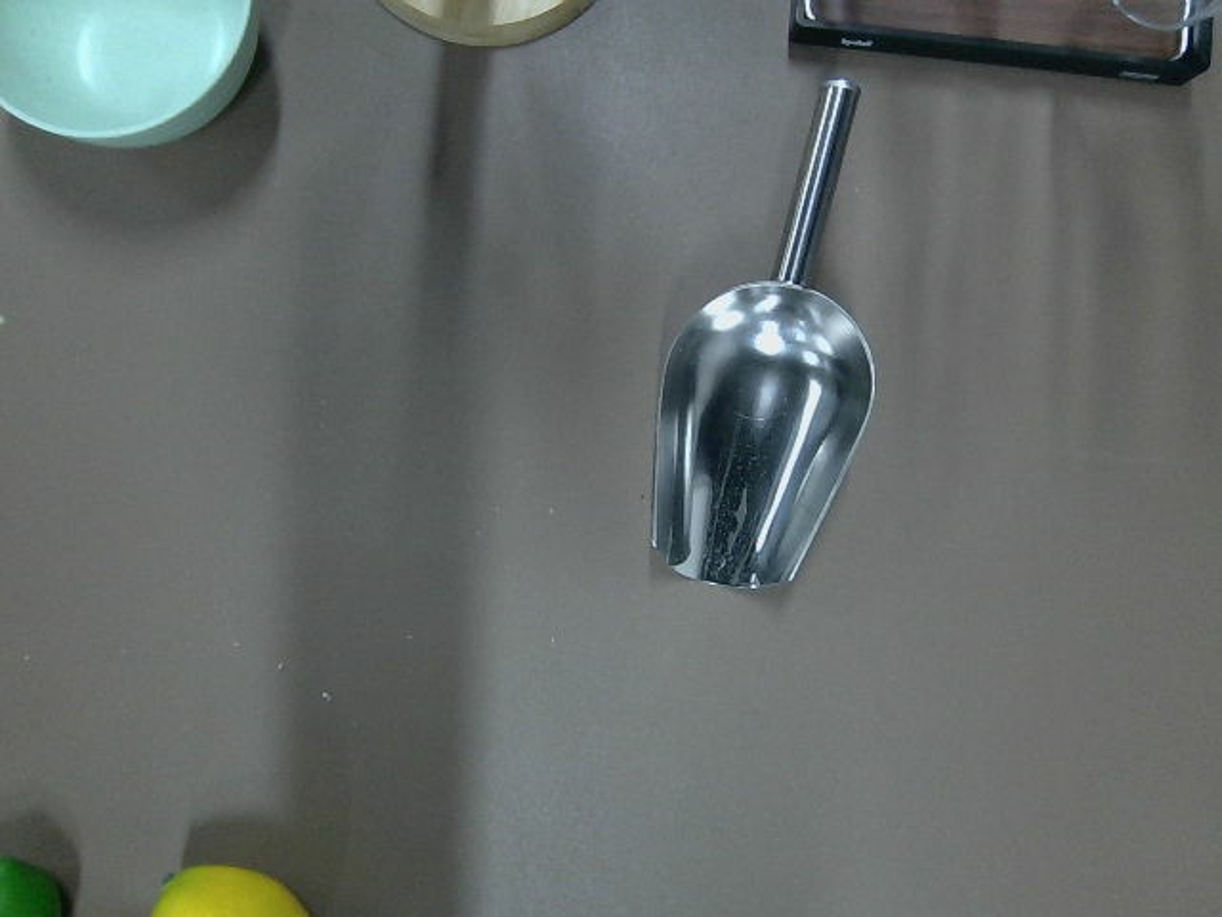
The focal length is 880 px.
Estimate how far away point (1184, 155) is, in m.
0.462
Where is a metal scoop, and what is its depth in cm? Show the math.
Pixel: (770, 367)
Endpoints: (728, 585), (828, 83)
Span in the image = sqrt((828 - 728)^2 + (585 - 83)^2) = 512 px
Real span: about 23.9 cm
Depth = focal length * real span / span in the image = 880 * 23.9 / 512 = 41.1 cm
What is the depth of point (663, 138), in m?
0.453
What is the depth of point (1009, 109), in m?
0.460
